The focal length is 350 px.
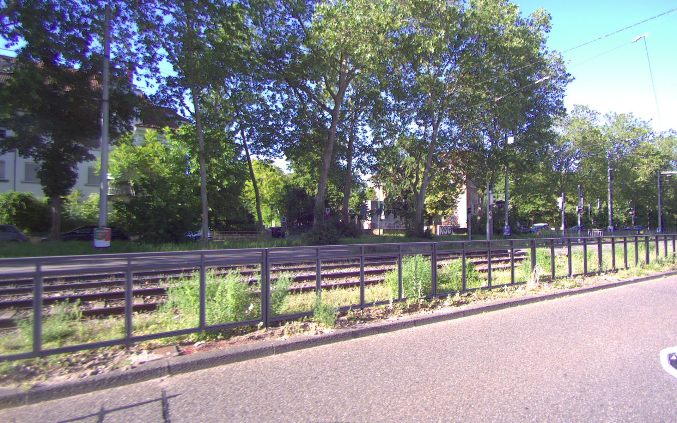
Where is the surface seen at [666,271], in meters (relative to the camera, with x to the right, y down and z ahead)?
(9.00, 1.53, 9.61)

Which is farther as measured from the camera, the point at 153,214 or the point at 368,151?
the point at 368,151

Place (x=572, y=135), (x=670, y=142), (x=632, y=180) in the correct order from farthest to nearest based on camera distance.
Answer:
(x=670, y=142), (x=632, y=180), (x=572, y=135)

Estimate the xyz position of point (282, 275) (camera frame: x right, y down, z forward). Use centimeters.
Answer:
(-166, 169, 988)

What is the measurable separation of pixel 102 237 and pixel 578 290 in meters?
19.1

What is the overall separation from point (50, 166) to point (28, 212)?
10.7 m

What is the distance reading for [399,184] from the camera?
6086 centimetres

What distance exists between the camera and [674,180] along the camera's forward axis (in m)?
61.9

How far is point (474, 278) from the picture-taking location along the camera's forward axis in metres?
7.43

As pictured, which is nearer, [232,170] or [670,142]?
[232,170]

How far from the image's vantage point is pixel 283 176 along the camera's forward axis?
61.2m

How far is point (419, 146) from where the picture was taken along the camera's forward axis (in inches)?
1181

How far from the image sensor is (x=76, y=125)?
2045 centimetres

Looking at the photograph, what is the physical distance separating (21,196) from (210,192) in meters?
14.1

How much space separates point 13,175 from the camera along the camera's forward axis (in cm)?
3021

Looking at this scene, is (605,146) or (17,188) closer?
(17,188)

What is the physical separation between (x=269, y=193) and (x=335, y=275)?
48.8 metres

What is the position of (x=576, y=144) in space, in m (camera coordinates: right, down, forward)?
(30.44, -8.67, 44.92)

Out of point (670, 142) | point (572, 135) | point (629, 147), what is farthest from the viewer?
point (670, 142)

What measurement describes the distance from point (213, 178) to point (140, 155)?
22.8ft

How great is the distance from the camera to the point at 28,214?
2736 centimetres

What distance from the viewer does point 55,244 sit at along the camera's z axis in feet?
56.5

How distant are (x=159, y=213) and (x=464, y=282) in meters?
18.7
